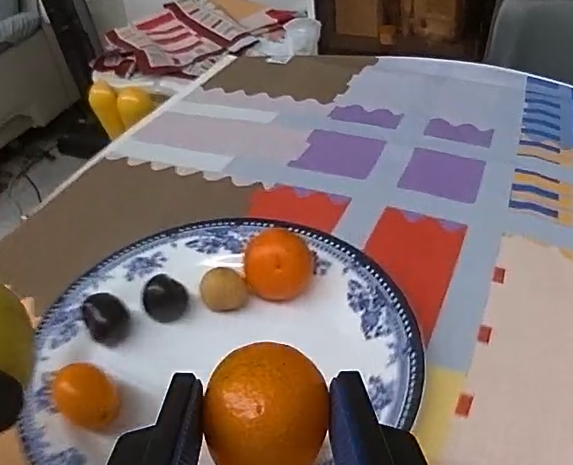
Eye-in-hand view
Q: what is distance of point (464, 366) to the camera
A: 25.9 centimetres from the camera.
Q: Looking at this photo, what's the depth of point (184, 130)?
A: It's roughly 48.8 centimetres from the lens.
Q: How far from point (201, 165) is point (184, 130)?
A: My estimate is 7.3 centimetres.
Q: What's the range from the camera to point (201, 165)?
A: Roughly 43.3 centimetres.
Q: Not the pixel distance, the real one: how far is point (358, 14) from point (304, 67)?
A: About 74.6 centimetres apart.
